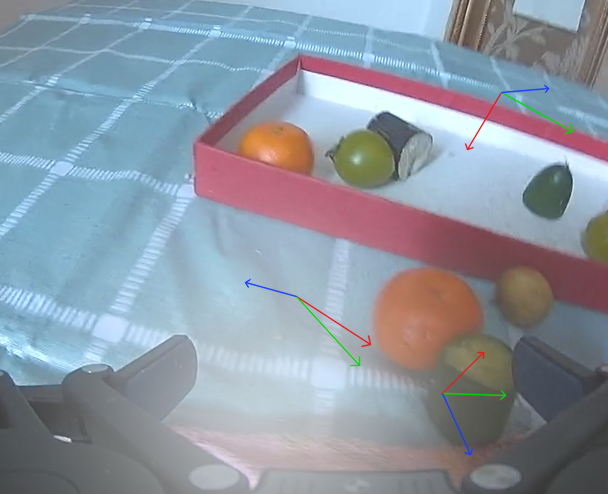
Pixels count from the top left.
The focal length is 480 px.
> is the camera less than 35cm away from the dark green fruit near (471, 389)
Yes.
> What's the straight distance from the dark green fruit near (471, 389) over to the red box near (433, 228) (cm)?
Approximately 9cm.
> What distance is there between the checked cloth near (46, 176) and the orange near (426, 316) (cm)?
They're about 23cm apart.
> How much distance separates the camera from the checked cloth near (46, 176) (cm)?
Close to 26cm.
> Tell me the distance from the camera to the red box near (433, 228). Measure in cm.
That's 22cm.
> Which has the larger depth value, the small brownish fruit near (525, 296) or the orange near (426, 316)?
The small brownish fruit, by depth.
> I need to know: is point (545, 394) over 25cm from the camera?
No.
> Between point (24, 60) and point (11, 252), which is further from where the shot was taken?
It would be point (24, 60).
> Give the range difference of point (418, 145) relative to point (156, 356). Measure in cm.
About 17cm.
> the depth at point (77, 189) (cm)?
25cm or so.
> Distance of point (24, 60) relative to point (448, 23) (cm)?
About 72cm.
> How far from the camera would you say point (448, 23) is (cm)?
I'd say 80cm.
